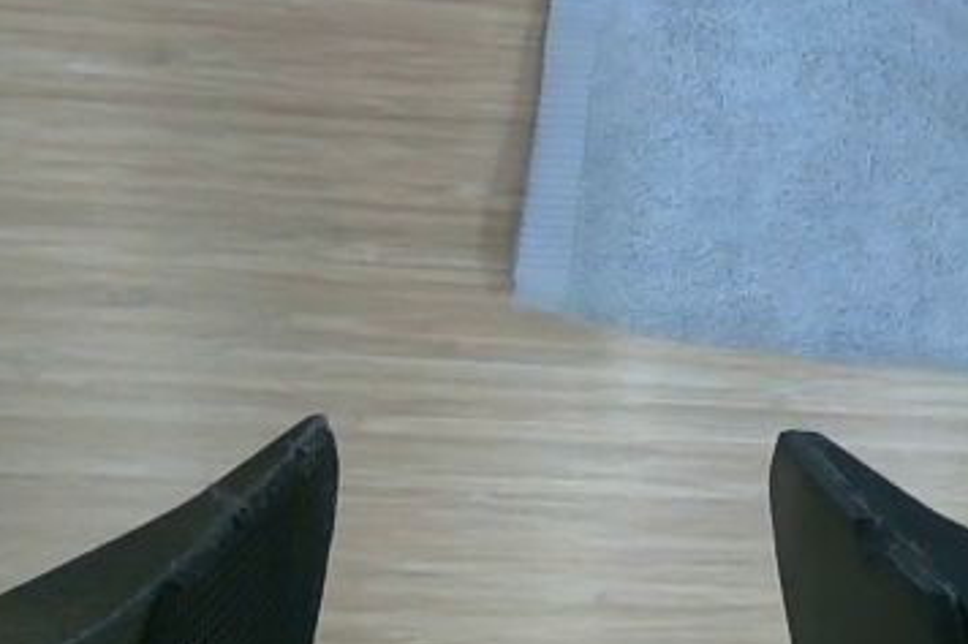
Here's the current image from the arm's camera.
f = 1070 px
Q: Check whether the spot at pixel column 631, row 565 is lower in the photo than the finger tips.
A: Yes.
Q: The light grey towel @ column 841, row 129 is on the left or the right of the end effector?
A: Easy: right.
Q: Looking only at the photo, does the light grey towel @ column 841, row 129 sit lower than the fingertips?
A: No.
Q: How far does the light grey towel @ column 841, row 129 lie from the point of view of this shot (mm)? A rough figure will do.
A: I'd estimate 316 millimetres.
